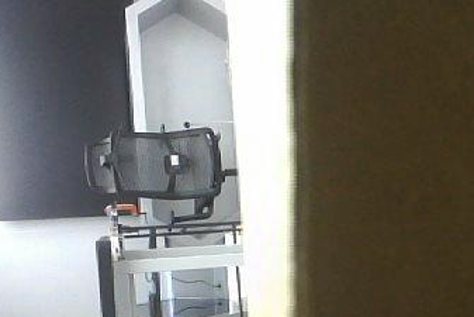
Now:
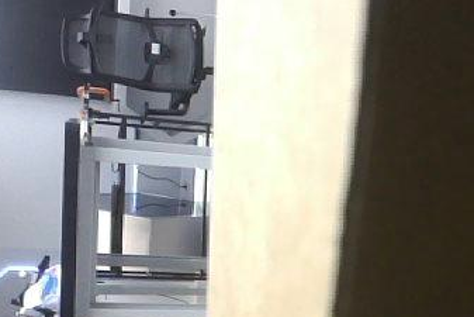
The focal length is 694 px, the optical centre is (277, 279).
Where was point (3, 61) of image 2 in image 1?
[34, 193]
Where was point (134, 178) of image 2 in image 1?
[168, 285]
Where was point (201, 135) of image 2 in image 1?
[228, 234]
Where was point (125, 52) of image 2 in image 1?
[147, 168]
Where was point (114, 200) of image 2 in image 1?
[152, 309]
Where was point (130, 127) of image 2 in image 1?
[159, 237]
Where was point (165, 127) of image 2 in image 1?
[192, 232]
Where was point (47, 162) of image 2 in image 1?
[84, 282]
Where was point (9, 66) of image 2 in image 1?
[39, 197]
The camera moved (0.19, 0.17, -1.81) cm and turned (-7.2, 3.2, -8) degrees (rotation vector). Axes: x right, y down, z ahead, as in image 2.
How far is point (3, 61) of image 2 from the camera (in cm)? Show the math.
Same point in image 1: (34, 193)
Lens distortion: small
Corrected for the turn = (34, 193) rotated by (7.2, -3.2, 8) degrees = (4, 62)
Disparity in x = 4 - 3 = 1 px, too small to triangulate
Estimated depth ~ 416.8 cm
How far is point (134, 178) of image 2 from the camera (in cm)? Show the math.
Same point in image 1: (168, 285)
Lens distortion: small
Corrected for the turn = (168, 285) rotated by (7.2, -3.2, 8) degrees = (133, 179)
Disparity in x = 133 - 134 = -1 px, too small to triangulate
Estimated depth ~ 414.6 cm
